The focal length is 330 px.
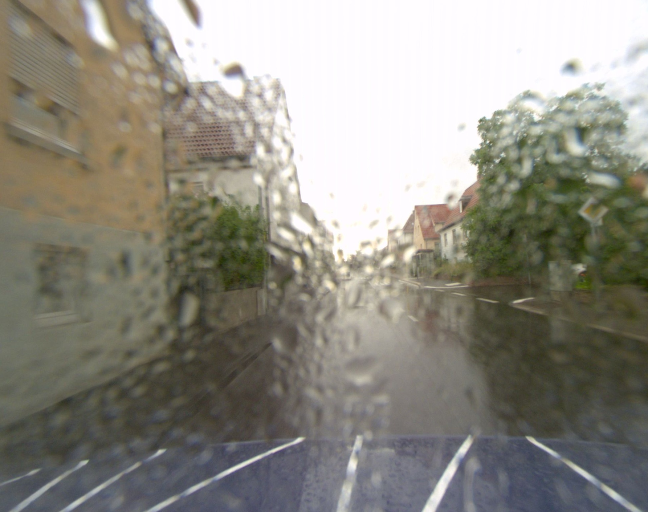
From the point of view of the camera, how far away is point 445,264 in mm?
27599

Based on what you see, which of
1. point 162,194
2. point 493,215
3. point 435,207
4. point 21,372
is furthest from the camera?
point 435,207

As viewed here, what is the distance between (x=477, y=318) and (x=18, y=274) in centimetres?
1986

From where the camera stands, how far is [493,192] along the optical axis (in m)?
23.5

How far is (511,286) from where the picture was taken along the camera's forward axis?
17.8m

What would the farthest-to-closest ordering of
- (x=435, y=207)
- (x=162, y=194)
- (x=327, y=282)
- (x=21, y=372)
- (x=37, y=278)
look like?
(x=435, y=207) > (x=327, y=282) > (x=162, y=194) > (x=37, y=278) > (x=21, y=372)

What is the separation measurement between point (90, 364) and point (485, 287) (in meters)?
18.7

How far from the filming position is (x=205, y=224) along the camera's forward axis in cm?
793

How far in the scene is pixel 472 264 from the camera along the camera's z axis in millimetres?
21210

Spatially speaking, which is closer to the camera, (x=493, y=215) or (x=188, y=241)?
(x=188, y=241)

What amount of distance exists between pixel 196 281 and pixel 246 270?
250cm

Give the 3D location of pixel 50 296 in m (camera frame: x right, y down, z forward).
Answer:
(-3.18, 0.49, 4.30)

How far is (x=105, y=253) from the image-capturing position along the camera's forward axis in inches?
190

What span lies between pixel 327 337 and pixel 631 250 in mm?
7686

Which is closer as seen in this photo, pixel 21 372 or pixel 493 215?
pixel 21 372

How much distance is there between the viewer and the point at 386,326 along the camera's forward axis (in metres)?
8.82

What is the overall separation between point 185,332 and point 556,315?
9.61 m

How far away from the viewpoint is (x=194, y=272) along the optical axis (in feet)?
25.2

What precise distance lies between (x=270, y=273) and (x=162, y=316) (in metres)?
6.22

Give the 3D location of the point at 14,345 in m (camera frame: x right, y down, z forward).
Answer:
(-2.95, 0.88, 3.54)

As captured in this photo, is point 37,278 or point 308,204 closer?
point 37,278

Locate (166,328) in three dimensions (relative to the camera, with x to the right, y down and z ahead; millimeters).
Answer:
(-2657, 1251, 5986)

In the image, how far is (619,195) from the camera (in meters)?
14.8
